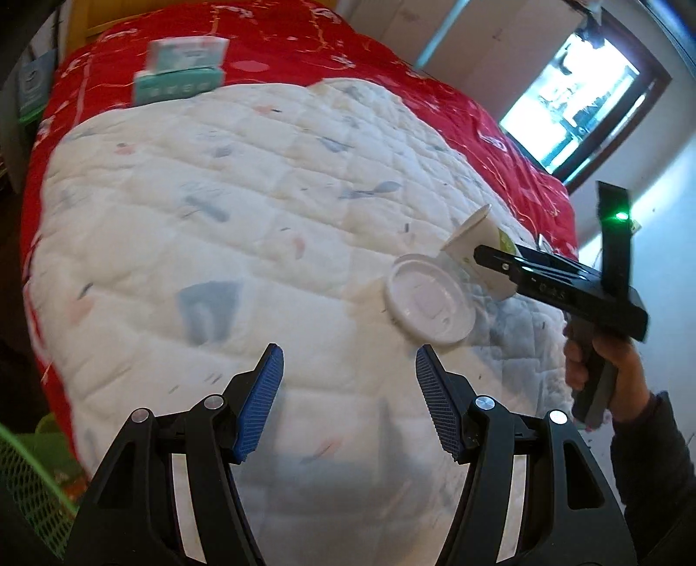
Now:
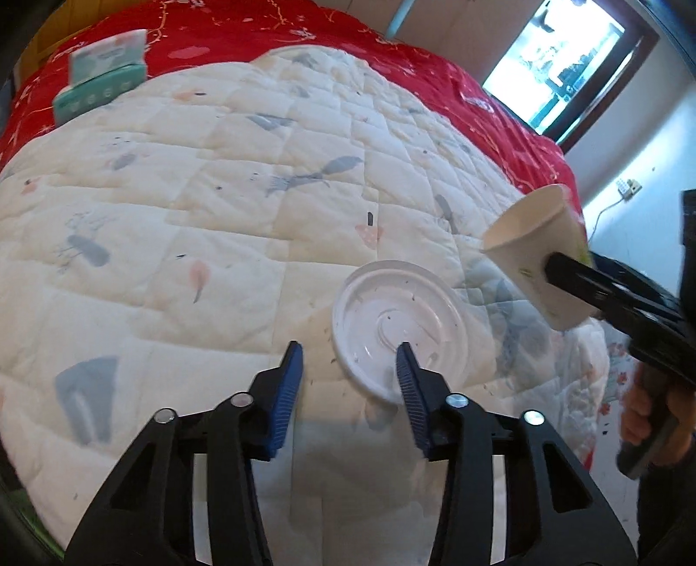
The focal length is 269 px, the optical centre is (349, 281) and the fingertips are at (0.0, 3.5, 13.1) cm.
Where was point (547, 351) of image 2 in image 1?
[529, 336]
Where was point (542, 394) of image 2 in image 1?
[525, 366]
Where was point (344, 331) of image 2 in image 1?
[393, 293]
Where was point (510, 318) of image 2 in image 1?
[502, 307]
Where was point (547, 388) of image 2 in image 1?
[529, 363]
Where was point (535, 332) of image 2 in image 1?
[521, 320]
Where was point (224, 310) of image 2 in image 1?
[316, 268]
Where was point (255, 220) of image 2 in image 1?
[331, 216]
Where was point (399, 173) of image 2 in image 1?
[427, 198]
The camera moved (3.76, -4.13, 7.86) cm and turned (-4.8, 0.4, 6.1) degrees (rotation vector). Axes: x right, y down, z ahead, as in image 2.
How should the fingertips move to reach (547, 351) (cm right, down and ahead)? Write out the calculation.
Same point in image 1: (529, 336)
Lens distortion: too large to triangulate
Estimated depth ≈ 18.5 cm
Right of the camera ≈ 17.6 cm
Down from the camera ≈ 6.2 cm
From the fingertips = (right, down, depth) - fingertips = (17.6, 6.2, 18.5) - (0.0, 3.5, 13.1) = (17.6, 2.7, 5.4) cm
Between the fingers? no
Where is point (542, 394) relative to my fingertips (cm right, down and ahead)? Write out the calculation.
Same point in image 1: (525, 366)
Lens distortion: too large to triangulate
Estimated depth ≈ 16.6 cm
Right of the camera ≈ 16.0 cm
Down from the camera ≈ 9.4 cm
From the fingertips = (right, down, depth) - fingertips = (16.0, 9.4, 16.6) - (0.0, 3.5, 13.1) = (16.0, 5.9, 3.5) cm
Between the fingers? no
